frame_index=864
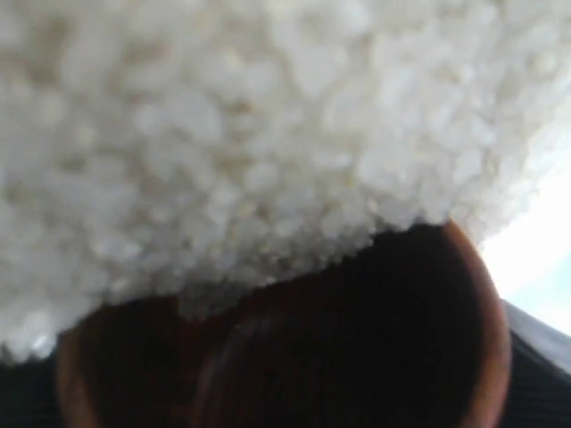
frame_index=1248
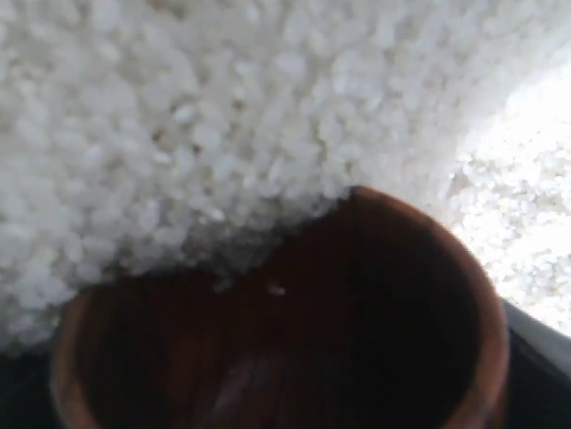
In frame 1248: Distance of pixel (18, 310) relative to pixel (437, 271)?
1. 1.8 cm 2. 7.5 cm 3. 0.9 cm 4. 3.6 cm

2. 7.5 cm

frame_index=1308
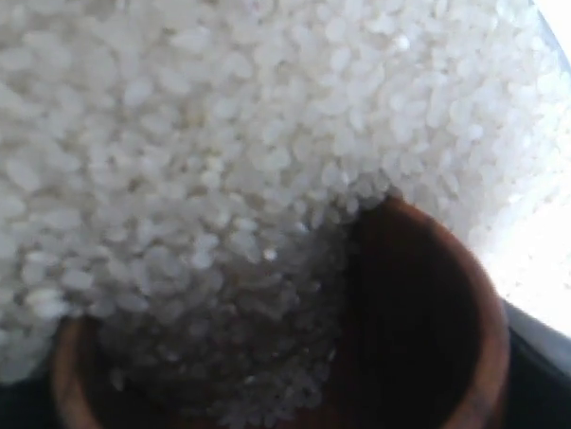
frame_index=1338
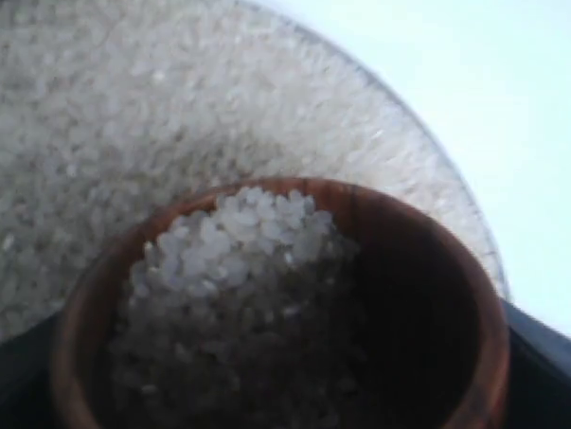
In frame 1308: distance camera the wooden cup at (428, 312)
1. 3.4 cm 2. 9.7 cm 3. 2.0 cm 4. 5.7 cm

2. 9.7 cm

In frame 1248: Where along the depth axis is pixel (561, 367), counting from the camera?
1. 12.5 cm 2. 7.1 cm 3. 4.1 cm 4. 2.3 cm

2. 7.1 cm

